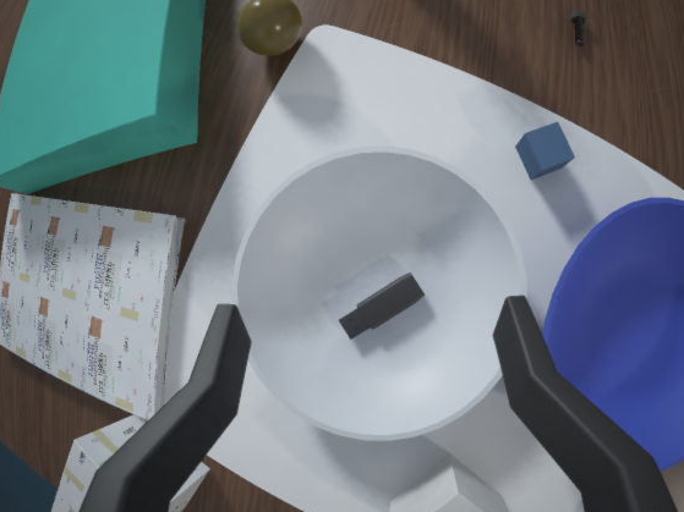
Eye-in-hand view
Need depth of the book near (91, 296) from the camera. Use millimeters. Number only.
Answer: 225
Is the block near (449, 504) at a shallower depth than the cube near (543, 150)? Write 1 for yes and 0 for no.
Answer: 1
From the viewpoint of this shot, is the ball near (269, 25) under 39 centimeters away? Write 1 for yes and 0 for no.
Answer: 1
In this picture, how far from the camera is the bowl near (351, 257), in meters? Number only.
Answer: 0.205
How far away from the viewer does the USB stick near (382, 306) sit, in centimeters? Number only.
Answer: 19.3
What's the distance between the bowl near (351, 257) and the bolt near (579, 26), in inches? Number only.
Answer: 8.2
